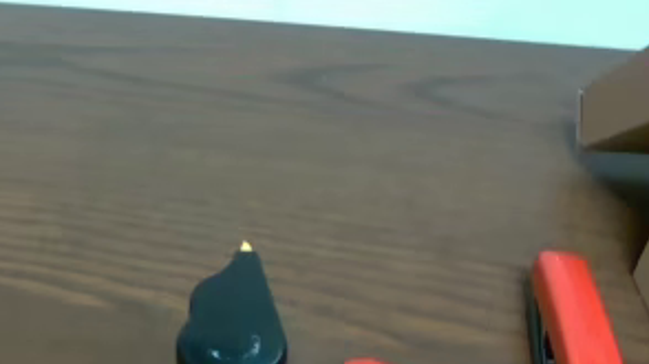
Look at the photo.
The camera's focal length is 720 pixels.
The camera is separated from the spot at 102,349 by 30.2 cm.
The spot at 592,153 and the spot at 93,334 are 33.0 cm apart.
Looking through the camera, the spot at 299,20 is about 62.1 cm away.
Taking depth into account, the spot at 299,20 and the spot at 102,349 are 38.8 cm apart.
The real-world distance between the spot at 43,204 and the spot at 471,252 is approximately 23.3 cm.
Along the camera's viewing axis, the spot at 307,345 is 32.0 cm out.
